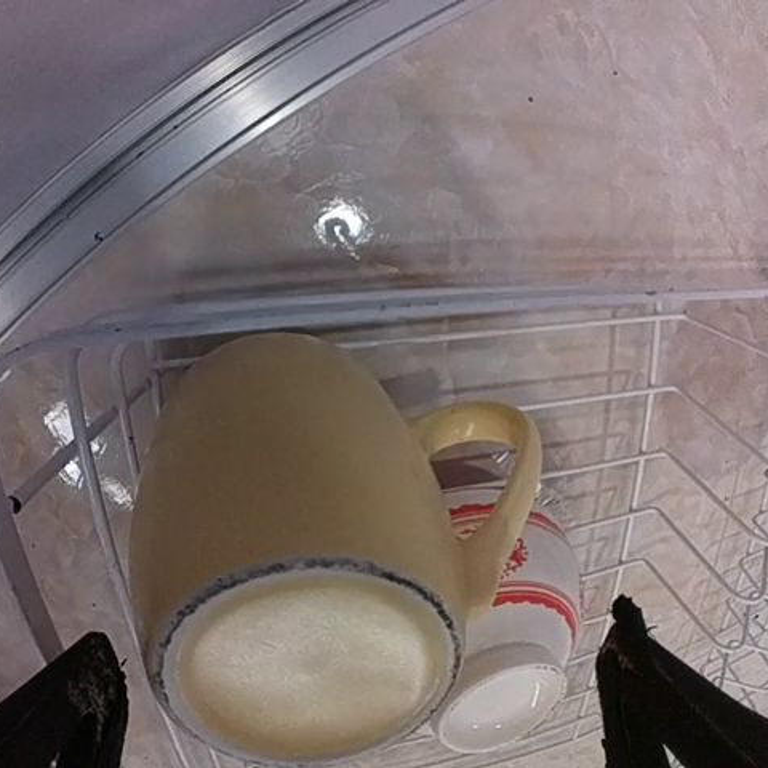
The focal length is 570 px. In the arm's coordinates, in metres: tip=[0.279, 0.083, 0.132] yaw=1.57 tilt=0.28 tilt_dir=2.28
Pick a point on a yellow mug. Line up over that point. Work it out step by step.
Yellow mug: at (308, 588)
Where the gripper would land: (357, 665)
Error right in the picture ≈ -0.008 m
Error up in the picture ≈ 0.022 m
Picture right, in the arm's axes = (cos(yaw), sin(yaw)) = (cos(1.57), sin(1.57)) = (0.001, 1.000)
Picture up, in the arm's axes = (-sin(yaw), cos(yaw)) = (-1.000, 0.001)
Move = error right × picture right + error up × picture up = -0.008 × (0.001, 1.000) + 0.022 × (-1.000, 0.001) = (-0.022, -0.008) m
Goal = tip + move = (0.279, 0.083) + (-0.022, -0.008) = (0.257, 0.075) m
Distance to move = √((-0.022)² + (-0.008)²) = 0.023 m
Lined up to begin with (within 0.02 m)? 0.023 ≥ 0.02, so no
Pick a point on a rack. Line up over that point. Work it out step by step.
Rack: at (735, 588)
Where the gripper would land: (357, 665)
Error right in the picture ≈ 0.297 m
Error up in the picture ≈ -0.153 m, after correcting for the viewing angle (in raw pixels, the point is above the landing spot)
Picture right, in the arm's axes = (cos(yaw), sin(yaw)) = (cos(1.57), sin(1.57)) = (0.001, 1.000)
Picture up, in the arm's axes = (-sin(yaw), cos(yaw)) = (-1.000, 0.001)
Move = error right × picture right + error up × picture up = 0.297 × (0.001, 1.000) + (-0.153) × (-1.000, 0.001) = (0.153, 0.297) m
Goal = tip + move = (0.279, 0.083) + (0.153, 0.297) = (0.432, 0.380) m
Distance to move = √(0.153² + 0.297²) = 0.334 m
Lined up to begin with (within 0.02 m)? 0.334 ≥ 0.02, so no
